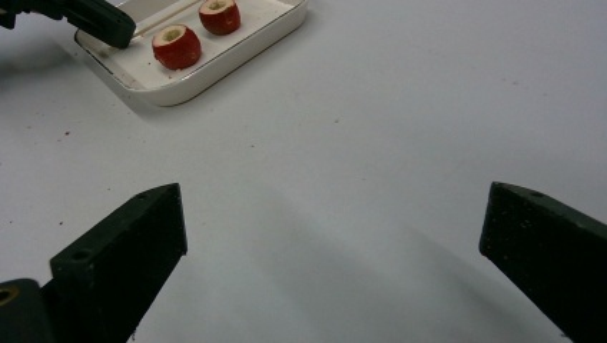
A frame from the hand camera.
Estimate the camera's range to the surface at x=206, y=177.
6.2 in
Distance of the surface at x=206, y=177 relative to the surface at x=57, y=163?
3.9 in
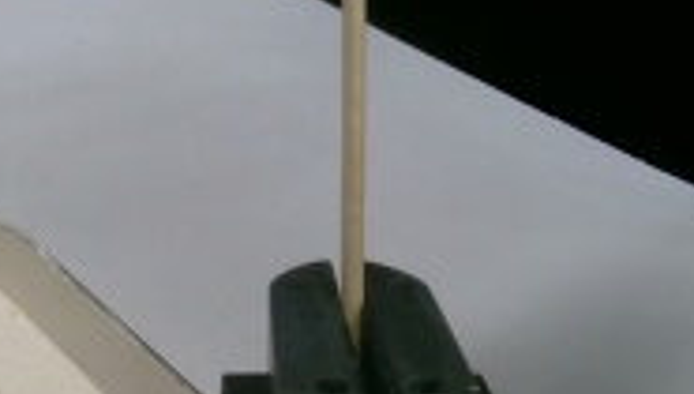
Estimate the camera's range to the surface at x=324, y=365.
3.3 in
Distance of the surface at x=677, y=369 relative to the surface at x=665, y=215?
5.0 in
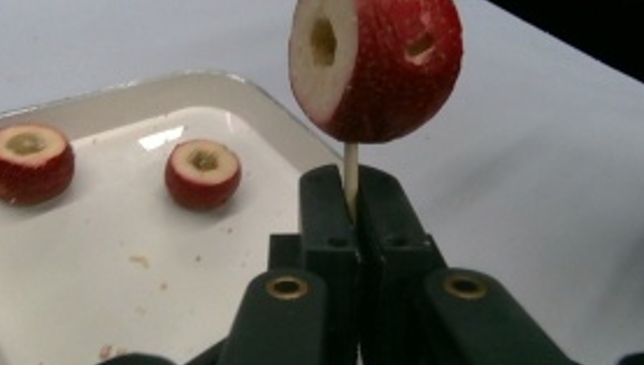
Estimate the camera's range to the surface at x=573, y=252.
9.7 in
Distance of the surface at x=122, y=17 relative to the surface at x=621, y=161?
12.7 in
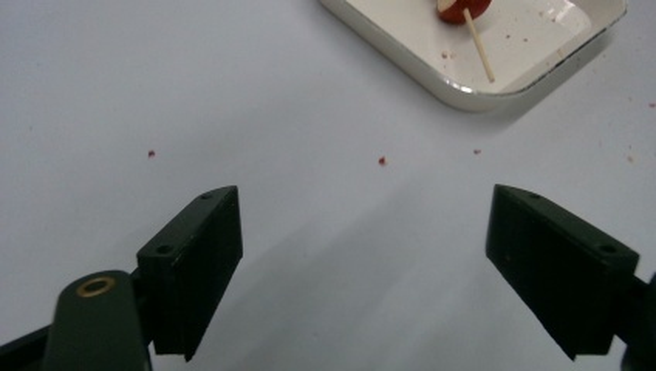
Estimate the camera's range to the surface at x=463, y=74.
7.0 in
Distance of the surface at x=519, y=23 relative to the surface at x=359, y=156?
5.6 in
